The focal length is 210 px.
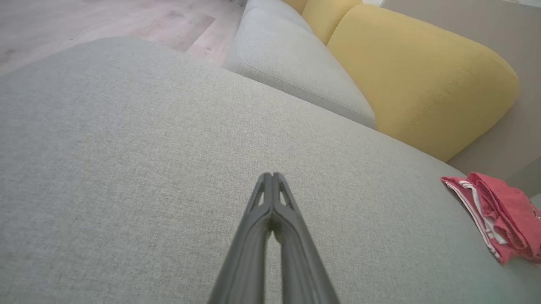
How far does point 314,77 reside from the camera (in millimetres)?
685

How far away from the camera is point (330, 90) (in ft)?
2.25

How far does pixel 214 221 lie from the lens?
7.20 inches

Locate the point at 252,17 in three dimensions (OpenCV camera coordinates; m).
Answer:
(-0.094, -0.760, 1.075)

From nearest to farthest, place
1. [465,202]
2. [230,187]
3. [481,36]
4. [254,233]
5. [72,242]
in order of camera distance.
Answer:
[254,233], [72,242], [230,187], [465,202], [481,36]

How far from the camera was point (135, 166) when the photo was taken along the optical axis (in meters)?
0.19

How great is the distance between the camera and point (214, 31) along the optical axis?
68.02 inches

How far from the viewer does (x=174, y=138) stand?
0.23 metres

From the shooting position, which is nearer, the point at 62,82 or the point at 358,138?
the point at 62,82

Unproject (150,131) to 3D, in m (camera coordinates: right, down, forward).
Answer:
(-0.128, -0.032, 0.219)

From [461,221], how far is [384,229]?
218mm

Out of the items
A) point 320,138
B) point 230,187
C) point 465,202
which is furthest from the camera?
point 465,202

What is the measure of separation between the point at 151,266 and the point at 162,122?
0.508ft

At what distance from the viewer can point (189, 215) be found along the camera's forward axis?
0.18 meters

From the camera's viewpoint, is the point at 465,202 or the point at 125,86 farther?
the point at 465,202

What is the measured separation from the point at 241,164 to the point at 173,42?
4.559 feet

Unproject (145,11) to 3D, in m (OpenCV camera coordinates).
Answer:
(-0.903, -1.087, 1.443)

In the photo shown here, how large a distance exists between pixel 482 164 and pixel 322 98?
0.63 m

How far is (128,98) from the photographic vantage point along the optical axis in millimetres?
243

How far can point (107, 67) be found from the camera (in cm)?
27.3

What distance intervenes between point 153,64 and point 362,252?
39.3 centimetres

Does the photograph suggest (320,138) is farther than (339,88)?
No

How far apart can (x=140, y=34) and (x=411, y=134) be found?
4.852 ft
